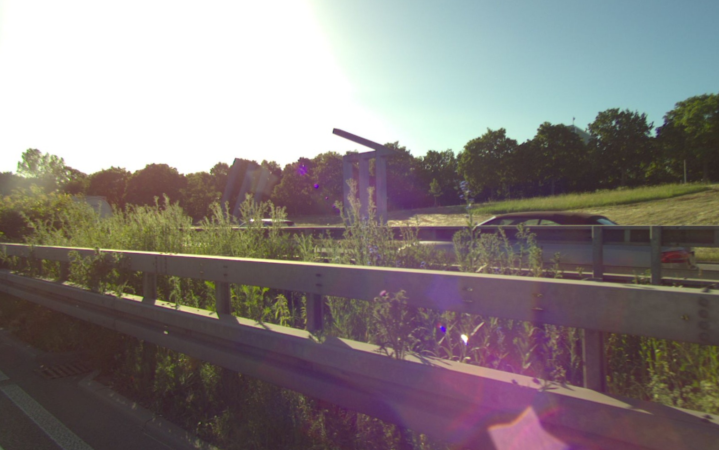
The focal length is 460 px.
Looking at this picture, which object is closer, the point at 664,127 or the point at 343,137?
the point at 343,137

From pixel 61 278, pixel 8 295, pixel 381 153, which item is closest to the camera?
pixel 61 278

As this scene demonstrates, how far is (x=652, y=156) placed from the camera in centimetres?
7254

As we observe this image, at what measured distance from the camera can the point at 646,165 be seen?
3068 inches

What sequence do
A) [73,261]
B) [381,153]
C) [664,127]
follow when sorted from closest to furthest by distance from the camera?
[73,261] → [381,153] → [664,127]

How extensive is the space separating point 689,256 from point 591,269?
1.43 m

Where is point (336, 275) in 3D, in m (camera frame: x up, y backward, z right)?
(-0.57, -5.29, -0.27)

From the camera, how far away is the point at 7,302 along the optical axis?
748 cm

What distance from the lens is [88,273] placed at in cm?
596

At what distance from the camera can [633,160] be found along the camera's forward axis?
2867 inches

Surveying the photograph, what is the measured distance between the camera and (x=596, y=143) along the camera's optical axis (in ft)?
263

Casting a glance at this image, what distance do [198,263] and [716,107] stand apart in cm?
7911

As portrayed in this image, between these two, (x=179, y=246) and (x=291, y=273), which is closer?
(x=291, y=273)

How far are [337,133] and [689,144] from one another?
49264 mm

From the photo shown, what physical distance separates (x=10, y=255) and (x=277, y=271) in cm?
512

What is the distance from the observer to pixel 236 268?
17.9 ft

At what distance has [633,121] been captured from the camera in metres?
74.8

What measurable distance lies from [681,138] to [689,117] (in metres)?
5.63

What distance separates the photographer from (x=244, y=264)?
5548mm

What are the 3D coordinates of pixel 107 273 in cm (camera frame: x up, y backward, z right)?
(-65, -616, -346)

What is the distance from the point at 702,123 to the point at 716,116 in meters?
1.67

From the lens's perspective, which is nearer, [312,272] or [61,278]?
[312,272]

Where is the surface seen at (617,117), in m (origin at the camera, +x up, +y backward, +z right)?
(17.15, -76.03, 42.34)
